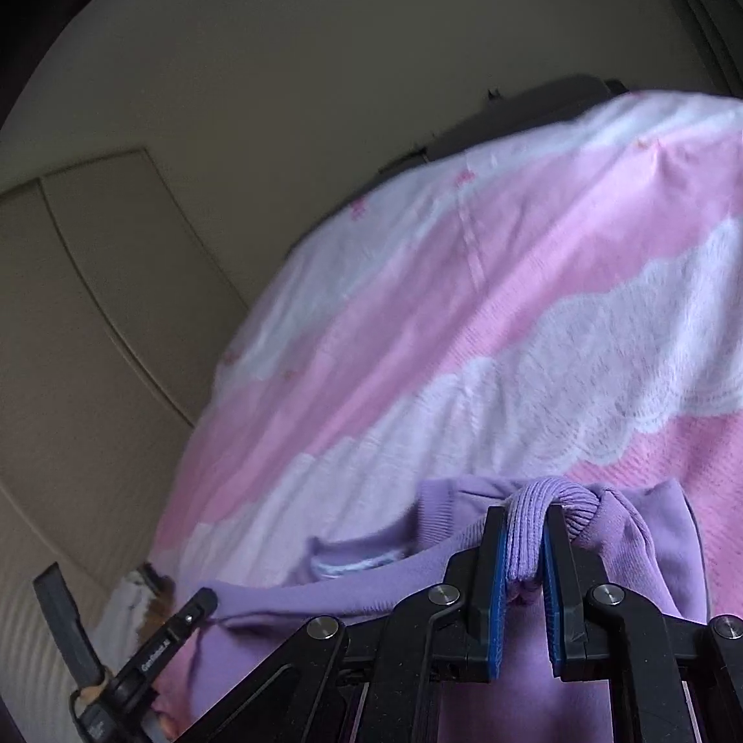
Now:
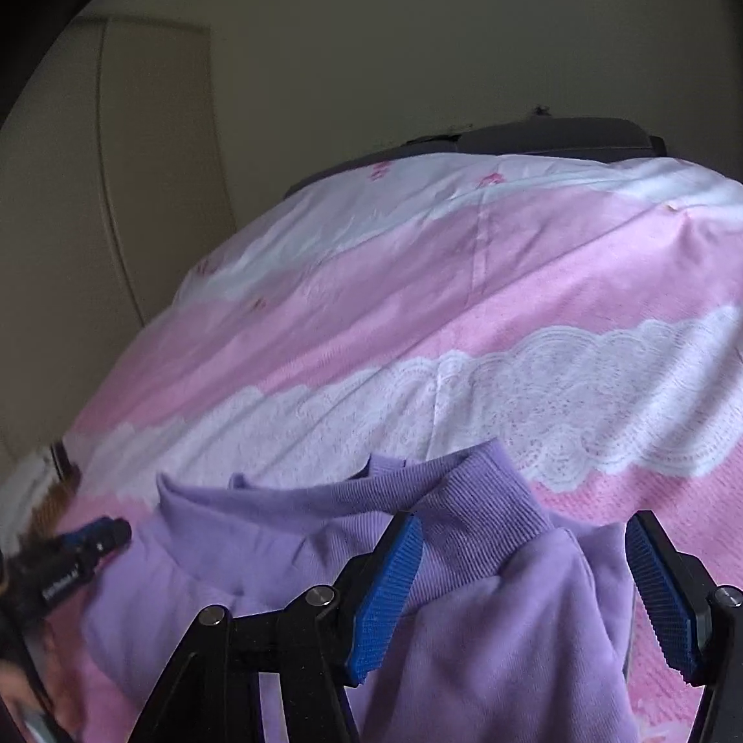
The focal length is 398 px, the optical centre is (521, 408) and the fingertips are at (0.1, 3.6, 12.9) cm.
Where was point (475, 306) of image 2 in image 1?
[481, 307]
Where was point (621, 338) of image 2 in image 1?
[628, 290]
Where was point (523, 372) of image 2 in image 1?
[543, 356]
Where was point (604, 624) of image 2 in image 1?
[671, 594]
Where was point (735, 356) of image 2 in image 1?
out of view
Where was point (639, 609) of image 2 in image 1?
[713, 566]
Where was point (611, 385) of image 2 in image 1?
[632, 340]
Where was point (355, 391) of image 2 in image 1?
[395, 427]
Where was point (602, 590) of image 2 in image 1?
[666, 557]
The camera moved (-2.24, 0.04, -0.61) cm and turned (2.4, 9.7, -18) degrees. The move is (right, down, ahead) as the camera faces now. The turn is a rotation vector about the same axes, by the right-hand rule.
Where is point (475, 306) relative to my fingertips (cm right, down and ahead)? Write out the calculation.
In image 1: (481, 307)
Lens distortion: small
Corrected for the turn = (481, 307) rotated by (-2.4, -9.7, 18) degrees = (445, 304)
Shift in x = 445 - 475 = -30 px
Pixels from centre = 445 - 521 = -76 px
Depth = (focal length * move right - pixels from centre * move ahead) / shift = (398 * (-2.24) - (-76) * (-0.61)) / (-30) = (-891.52 - 46.36) / (-30) = -937.88 / (-30) = 31.3 cm
Right of the camera ≈ -3.7 cm
Down from the camera ≈ -8.2 cm
From the fingertips = (right, down, depth) - fingertips = (-3.7, -8.2, 31.3) - (0.1, 3.6, 12.9) = (-3.8, -11.8, 18.4) cm
Between the fingers? no
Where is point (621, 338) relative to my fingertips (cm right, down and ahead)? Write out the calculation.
In image 1: (628, 290)
Lens distortion: too large to triangulate
Depth by eye ≈ 27.9 cm
Right of the camera ≈ 7.2 cm
Down from the camera ≈ -5.1 cm
From the fingertips = (right, down, depth) - fingertips = (7.2, -5.1, 27.9) - (0.1, 3.6, 12.9) = (7.1, -8.7, 15.0) cm
Between the fingers? no
